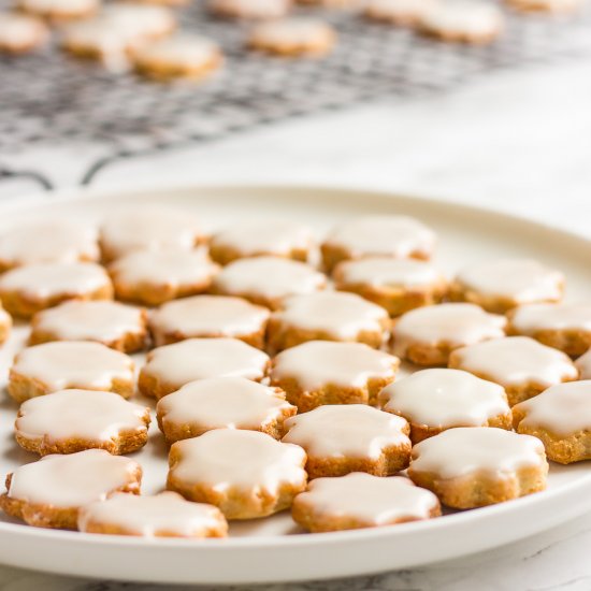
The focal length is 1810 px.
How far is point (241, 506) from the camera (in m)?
0.52
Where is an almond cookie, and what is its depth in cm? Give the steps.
Location: (153, 517)
Opposite edges: (78, 514), (227, 522)
Span in the image = √((227 − 78)² + (522 − 514)²) = 149 px
Physical span ≈ 4.1 cm
Distance from the camera = focal length × physical span ÷ span in the image = 1810 × 4.1 ÷ 149 = 49.8 cm
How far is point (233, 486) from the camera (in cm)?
51.6
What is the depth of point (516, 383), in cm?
59.0
